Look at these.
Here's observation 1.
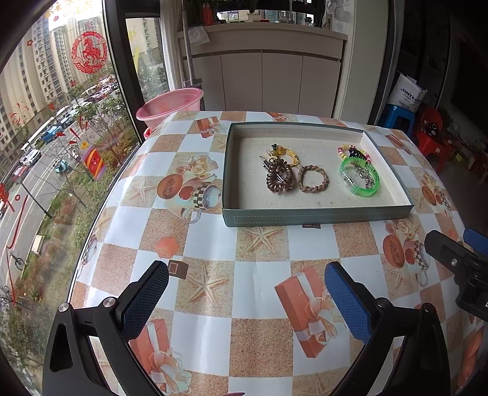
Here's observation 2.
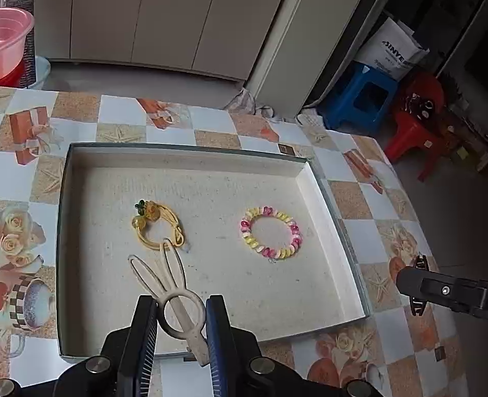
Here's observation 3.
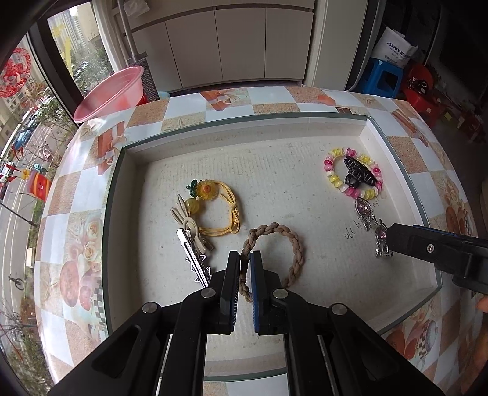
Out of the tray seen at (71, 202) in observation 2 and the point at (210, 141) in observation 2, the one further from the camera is the point at (210, 141) in observation 2.
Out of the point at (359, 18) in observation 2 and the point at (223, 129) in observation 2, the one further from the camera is the point at (359, 18) in observation 2.
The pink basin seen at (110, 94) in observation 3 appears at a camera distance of 67.8 cm.
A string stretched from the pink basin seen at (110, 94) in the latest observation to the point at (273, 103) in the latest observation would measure 102.0 cm.
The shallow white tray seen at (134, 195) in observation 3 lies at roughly 15.5 cm from the camera.
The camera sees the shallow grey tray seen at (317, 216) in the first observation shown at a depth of 21.4 cm.
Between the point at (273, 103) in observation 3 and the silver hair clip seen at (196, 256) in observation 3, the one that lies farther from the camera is the point at (273, 103) in observation 3.
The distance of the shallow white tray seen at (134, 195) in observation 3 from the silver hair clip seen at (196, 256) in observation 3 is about 8.6 cm.
